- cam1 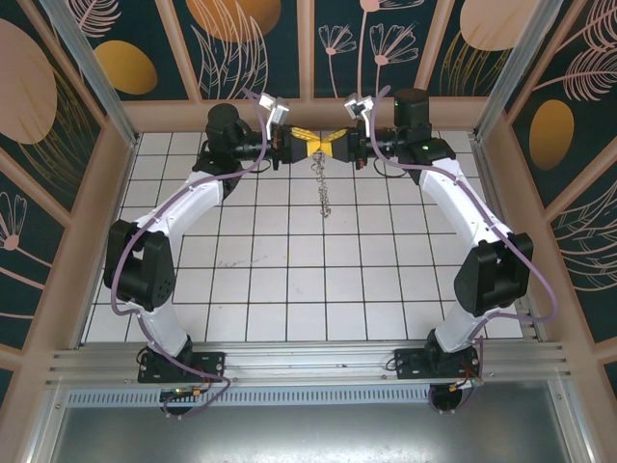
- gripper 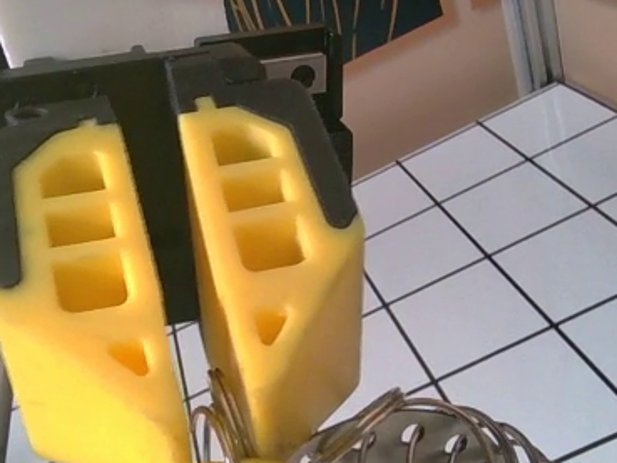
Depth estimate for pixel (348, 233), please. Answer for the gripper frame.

10.6 cm

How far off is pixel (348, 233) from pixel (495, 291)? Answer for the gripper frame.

49.5 cm

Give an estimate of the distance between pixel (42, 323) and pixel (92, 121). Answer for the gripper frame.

4.5 cm

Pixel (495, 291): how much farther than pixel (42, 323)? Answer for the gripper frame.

48.7 cm

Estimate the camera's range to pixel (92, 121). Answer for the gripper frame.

11.9 cm

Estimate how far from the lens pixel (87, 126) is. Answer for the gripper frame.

11.8 cm

